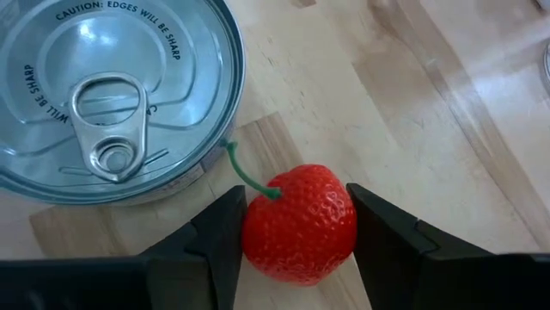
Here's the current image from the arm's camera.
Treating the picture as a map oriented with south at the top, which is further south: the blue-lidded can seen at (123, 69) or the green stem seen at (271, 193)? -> the blue-lidded can
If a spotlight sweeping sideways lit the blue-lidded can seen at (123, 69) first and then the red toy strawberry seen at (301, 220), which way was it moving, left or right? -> right
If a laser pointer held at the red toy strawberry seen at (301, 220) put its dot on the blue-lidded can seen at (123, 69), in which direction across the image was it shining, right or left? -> left
